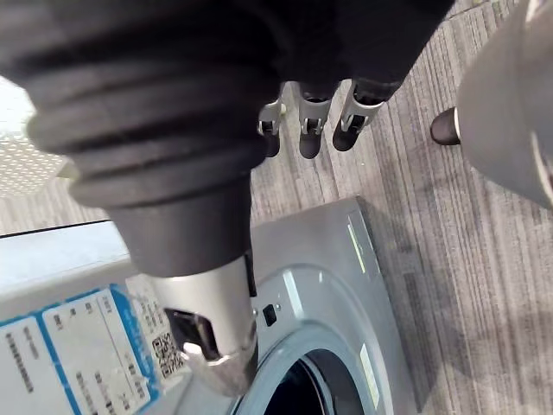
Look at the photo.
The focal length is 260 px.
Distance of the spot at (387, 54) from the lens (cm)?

7.8 cm

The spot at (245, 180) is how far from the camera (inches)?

2.4 in

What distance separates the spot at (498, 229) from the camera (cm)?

48.9 cm

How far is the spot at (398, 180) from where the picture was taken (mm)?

562 mm

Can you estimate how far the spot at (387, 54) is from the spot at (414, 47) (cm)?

0.8 cm

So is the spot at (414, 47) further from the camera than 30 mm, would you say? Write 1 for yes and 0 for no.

1

